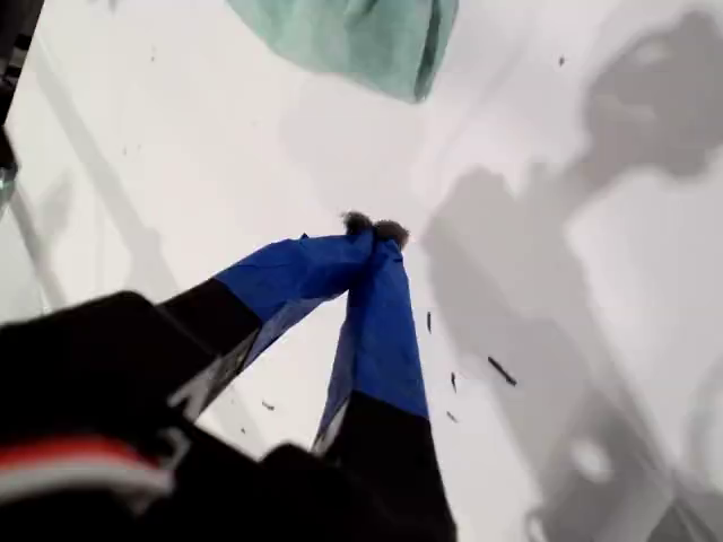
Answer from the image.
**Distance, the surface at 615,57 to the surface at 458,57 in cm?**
About 6.8 centimeters

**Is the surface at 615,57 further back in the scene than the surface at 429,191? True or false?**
False

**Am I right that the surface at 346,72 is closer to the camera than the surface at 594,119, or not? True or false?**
False

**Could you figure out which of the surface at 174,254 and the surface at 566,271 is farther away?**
The surface at 174,254

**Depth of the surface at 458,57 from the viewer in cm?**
About 25.6 centimeters

